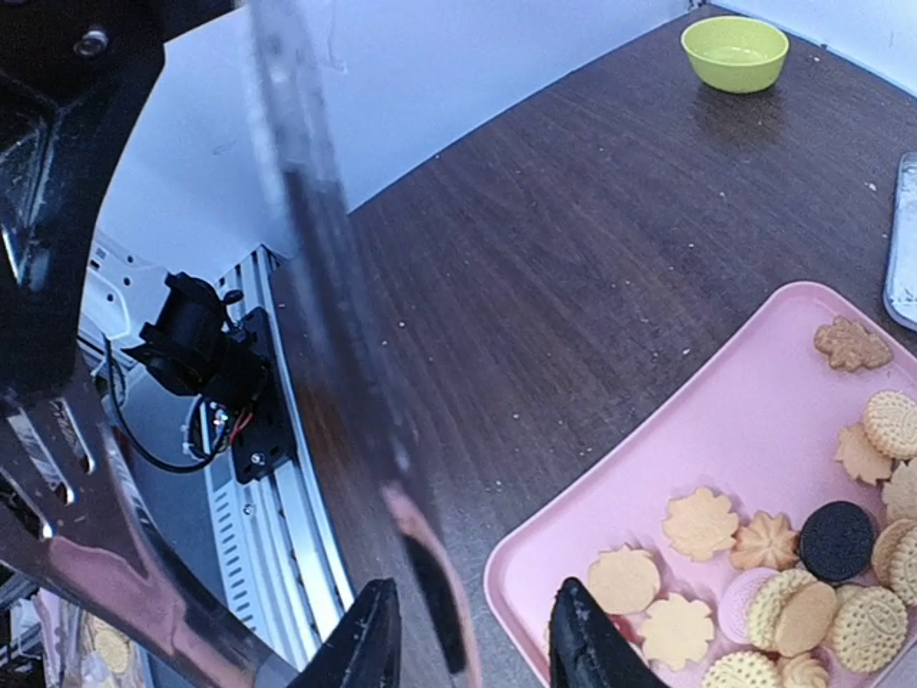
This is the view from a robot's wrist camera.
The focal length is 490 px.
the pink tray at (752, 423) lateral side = right
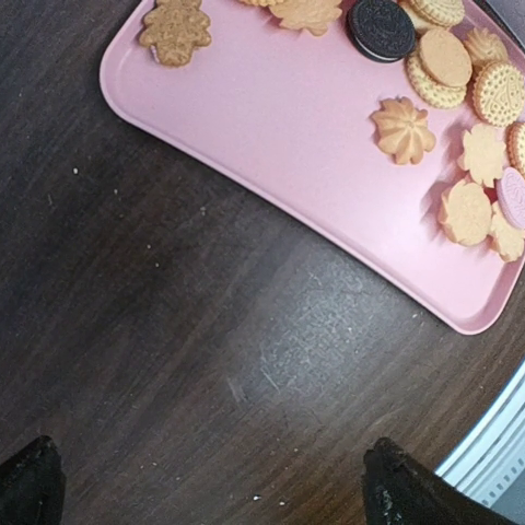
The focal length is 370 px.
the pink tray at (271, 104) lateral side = right
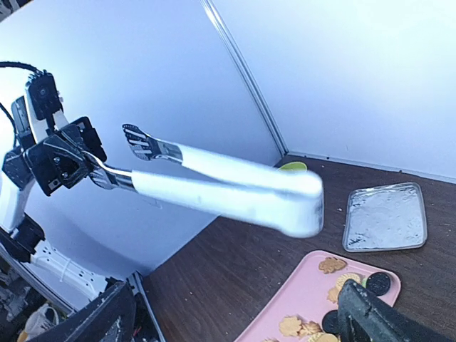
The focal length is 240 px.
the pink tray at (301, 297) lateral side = right
